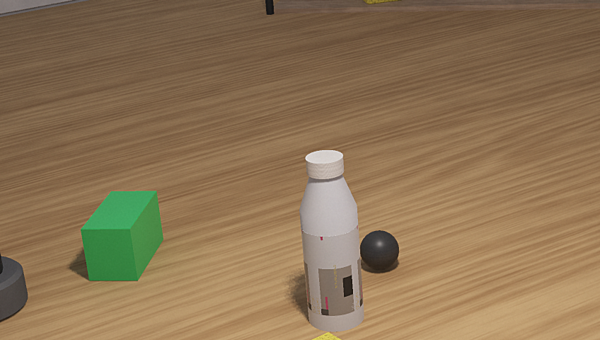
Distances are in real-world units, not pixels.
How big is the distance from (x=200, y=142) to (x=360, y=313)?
1.658ft

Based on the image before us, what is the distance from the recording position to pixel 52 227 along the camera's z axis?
1128 mm

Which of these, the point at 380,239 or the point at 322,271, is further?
the point at 380,239

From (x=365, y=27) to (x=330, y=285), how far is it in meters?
1.00

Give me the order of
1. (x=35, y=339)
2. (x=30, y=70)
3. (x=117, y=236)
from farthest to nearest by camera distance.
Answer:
(x=30, y=70) → (x=117, y=236) → (x=35, y=339)

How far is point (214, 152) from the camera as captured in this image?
4.266 feet

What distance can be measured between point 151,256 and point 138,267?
0.04 metres

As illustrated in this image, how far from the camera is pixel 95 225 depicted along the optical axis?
989mm

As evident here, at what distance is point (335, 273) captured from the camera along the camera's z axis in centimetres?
86.2

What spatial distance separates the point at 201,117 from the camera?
4.696ft

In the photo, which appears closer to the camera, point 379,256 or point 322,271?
point 322,271

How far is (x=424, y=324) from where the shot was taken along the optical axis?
0.88 m

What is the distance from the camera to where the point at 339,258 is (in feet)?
2.81

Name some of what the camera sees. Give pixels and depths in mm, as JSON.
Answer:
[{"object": "ball", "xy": [379, 250], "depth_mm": 958}]

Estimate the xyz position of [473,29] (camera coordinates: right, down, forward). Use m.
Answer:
(0.282, -0.228, 1.739)

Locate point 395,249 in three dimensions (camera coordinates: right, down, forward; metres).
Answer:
(0.086, 0.072, 0.964)

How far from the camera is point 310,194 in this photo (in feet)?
2.79

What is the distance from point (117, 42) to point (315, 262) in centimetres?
107.7
